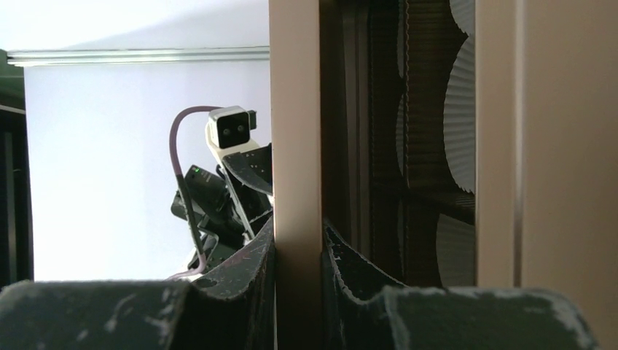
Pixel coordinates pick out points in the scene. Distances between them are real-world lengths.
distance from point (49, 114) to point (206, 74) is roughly 18.4 in
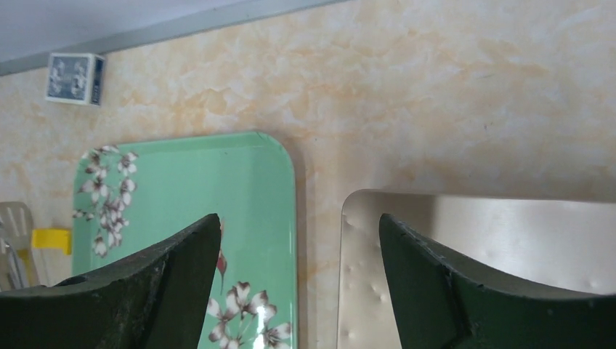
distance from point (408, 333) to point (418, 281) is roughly 0.9 in
